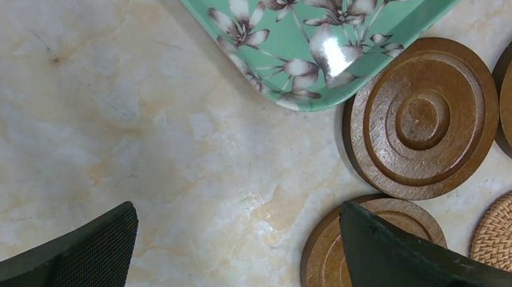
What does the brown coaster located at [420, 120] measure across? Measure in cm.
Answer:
11.0
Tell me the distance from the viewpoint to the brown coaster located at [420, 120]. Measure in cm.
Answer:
23.9
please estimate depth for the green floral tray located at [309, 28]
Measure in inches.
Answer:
8.6
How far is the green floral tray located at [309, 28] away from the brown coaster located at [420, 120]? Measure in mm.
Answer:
99
